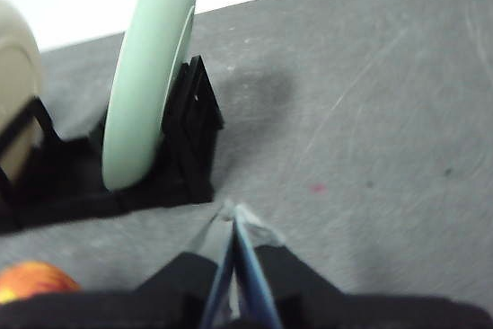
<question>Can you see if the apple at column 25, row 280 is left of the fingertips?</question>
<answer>yes</answer>
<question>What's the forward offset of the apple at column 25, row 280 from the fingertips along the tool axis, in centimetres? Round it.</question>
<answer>6</answer>
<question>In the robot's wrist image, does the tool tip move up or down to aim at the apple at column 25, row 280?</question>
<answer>down</answer>
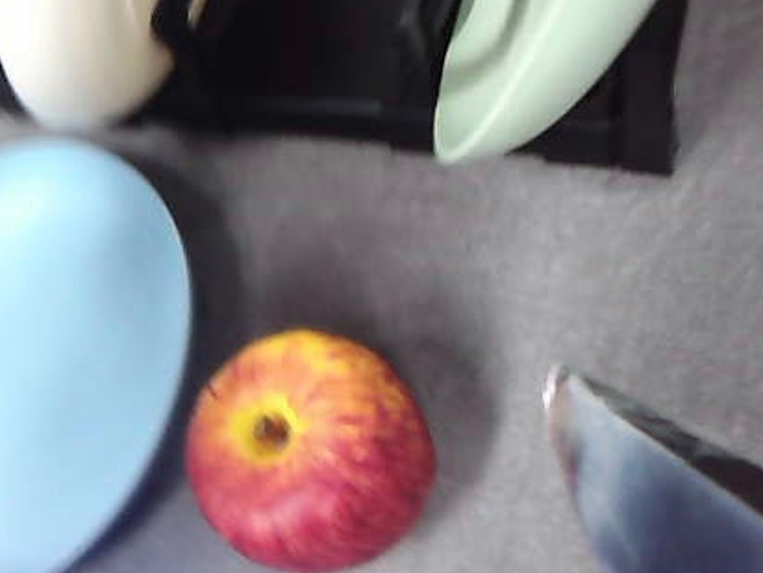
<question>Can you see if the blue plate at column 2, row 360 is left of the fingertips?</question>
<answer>yes</answer>
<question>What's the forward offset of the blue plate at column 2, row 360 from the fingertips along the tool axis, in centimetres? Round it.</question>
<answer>21</answer>
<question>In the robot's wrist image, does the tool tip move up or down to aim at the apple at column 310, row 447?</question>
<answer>down</answer>
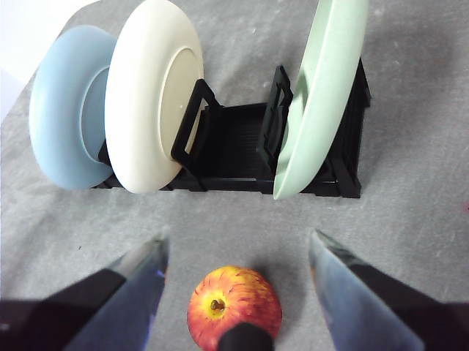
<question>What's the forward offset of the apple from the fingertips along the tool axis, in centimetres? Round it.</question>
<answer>8</answer>
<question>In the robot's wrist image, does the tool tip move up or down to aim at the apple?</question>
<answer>down</answer>
